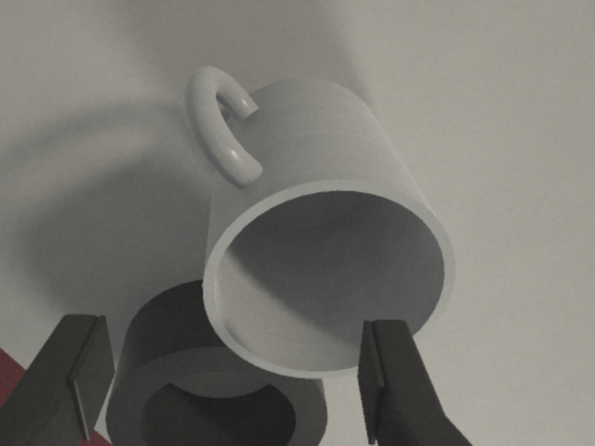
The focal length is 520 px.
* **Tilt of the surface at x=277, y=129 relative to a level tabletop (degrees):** 90°
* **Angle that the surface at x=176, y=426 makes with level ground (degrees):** 90°
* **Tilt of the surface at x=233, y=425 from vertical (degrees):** 0°
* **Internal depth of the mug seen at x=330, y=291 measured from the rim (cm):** 8.9 cm
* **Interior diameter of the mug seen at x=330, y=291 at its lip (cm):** 6.9 cm
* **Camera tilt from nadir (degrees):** 33°
